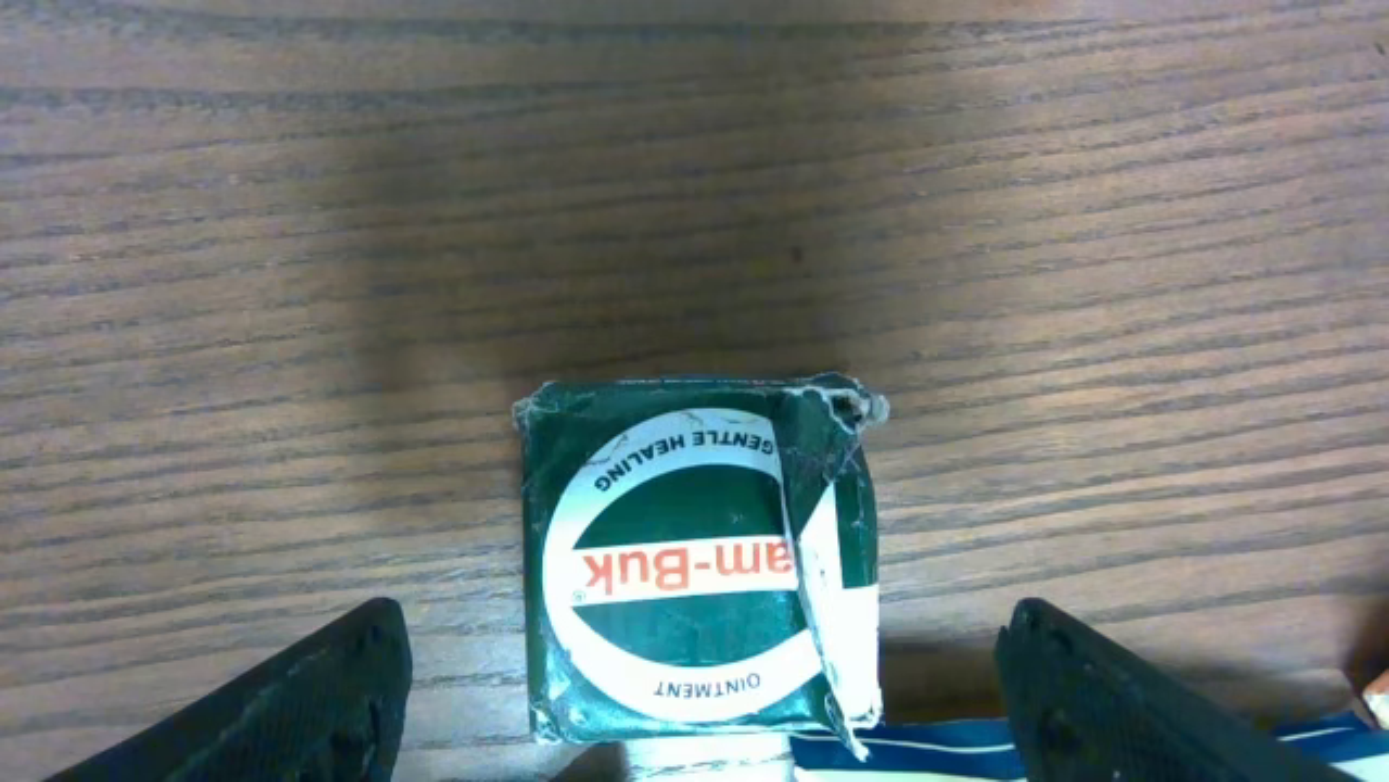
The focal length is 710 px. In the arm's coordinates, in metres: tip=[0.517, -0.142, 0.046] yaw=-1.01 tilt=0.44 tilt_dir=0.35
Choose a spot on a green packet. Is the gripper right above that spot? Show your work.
Green packet: at (702, 513)
Where the gripper would land: (679, 588)
Gap right in the picture ≈ 0.004 m
Gap up in the picture ≈ 0.013 m
Picture right, in the arm's axes = (cos(yaw), sin(yaw)) = (cos(-1.01), sin(-1.01)) = (0.532, -0.847)
Picture up, in the arm's axes = (-sin(yaw), cos(yaw)) = (0.847, 0.532)
Move = gap right × picture right + gap up × picture up = 0.004 × (0.532, -0.847) + 0.013 × (0.847, 0.532) = (0.013, 0.004) m
Target = tip + move = (0.517, -0.142) + (0.013, 0.004) = (0.530, -0.138) m
Length of the move = √(0.013² + 0.004²) = 0.014 m
Lined up (within 0.02 m)? 0.014 < 0.02, so yes
